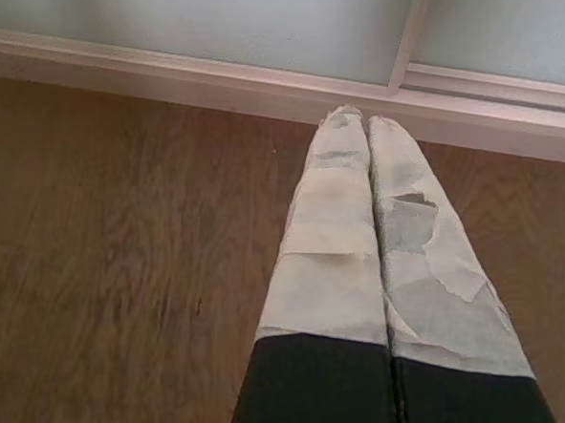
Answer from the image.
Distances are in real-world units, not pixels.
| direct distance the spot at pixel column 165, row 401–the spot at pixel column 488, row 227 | 453 millimetres |
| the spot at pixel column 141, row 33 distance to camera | 733 millimetres |
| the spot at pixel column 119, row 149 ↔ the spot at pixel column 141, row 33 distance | 160 millimetres |
